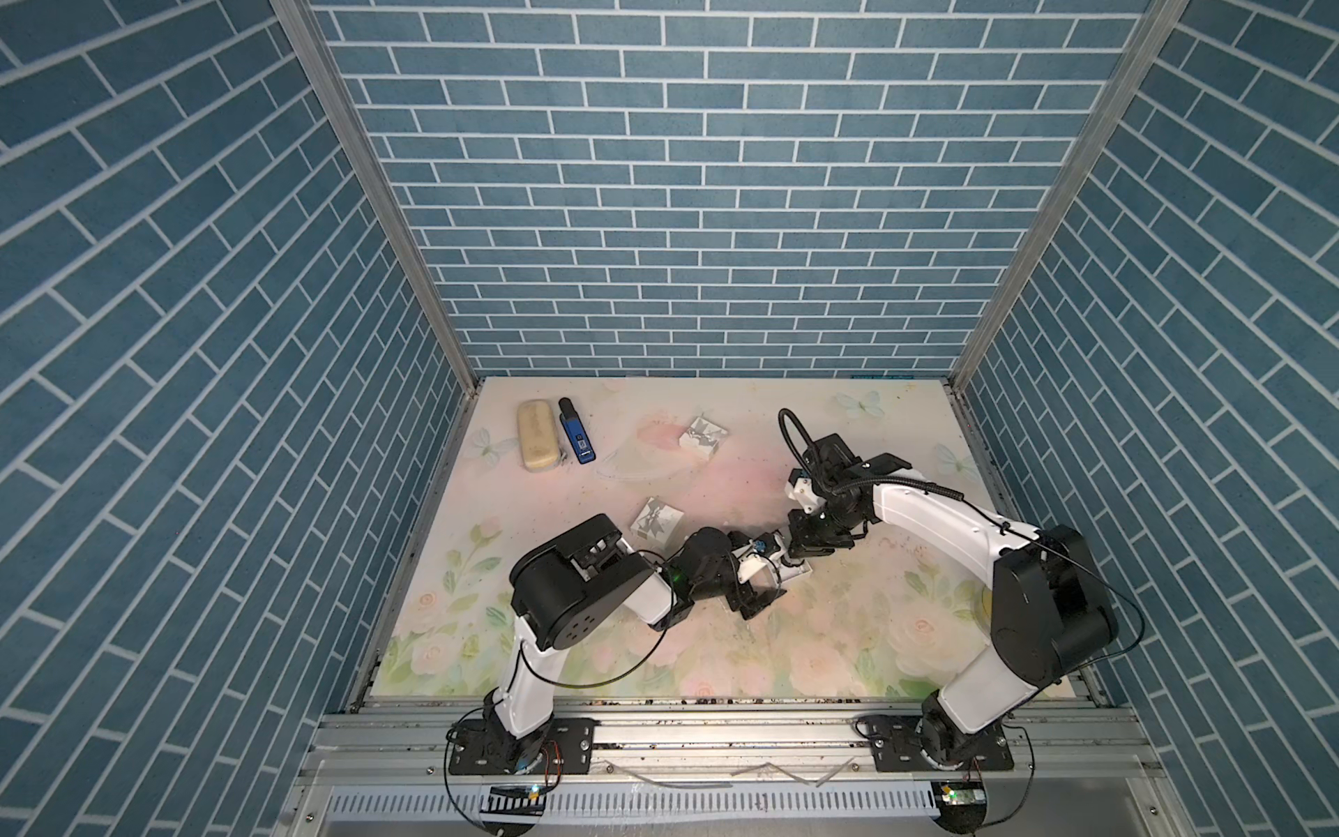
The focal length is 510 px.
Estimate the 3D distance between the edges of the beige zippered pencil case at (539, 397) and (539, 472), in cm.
17.9
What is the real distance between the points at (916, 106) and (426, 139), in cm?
79.7
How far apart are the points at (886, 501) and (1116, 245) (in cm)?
60.8
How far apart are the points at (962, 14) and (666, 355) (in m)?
0.78
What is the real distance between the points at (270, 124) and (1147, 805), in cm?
151.5
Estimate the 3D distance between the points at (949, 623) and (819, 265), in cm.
70.3
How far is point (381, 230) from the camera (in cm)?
93.6
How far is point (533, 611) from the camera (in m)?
0.52
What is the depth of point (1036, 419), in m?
1.00
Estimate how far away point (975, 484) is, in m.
1.07
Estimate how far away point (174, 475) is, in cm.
55.3
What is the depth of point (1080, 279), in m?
0.89
